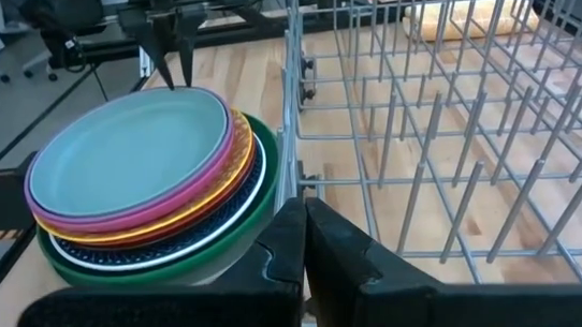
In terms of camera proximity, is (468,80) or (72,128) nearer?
(72,128)

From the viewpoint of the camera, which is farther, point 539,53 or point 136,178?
point 539,53

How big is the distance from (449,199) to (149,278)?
0.269 metres

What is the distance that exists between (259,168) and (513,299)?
309 millimetres

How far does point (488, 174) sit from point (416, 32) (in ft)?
1.132

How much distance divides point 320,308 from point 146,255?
0.228 m

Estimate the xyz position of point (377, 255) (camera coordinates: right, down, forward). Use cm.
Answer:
(1.7, 1.8, 7.0)

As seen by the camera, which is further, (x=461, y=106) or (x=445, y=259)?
(x=461, y=106)

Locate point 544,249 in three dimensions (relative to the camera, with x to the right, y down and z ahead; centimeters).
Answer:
(19.2, 6.5, 27.1)

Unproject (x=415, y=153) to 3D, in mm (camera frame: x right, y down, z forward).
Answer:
(135, -11, 387)

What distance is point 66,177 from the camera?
1.065 feet

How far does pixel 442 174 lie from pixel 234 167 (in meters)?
0.209

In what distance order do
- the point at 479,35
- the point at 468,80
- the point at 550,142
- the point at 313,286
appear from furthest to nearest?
the point at 479,35, the point at 468,80, the point at 550,142, the point at 313,286

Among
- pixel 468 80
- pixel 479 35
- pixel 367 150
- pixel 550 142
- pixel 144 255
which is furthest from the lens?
pixel 479 35

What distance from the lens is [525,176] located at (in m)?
0.336

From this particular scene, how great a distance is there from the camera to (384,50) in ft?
1.940

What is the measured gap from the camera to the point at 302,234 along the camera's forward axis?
0.080 metres

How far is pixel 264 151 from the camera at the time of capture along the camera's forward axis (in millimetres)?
365

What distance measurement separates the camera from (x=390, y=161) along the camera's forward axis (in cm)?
38.3

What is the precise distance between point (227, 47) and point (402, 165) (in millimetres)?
504

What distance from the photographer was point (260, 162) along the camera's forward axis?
349 millimetres

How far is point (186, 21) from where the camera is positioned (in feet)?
1.143

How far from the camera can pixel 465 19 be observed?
581mm
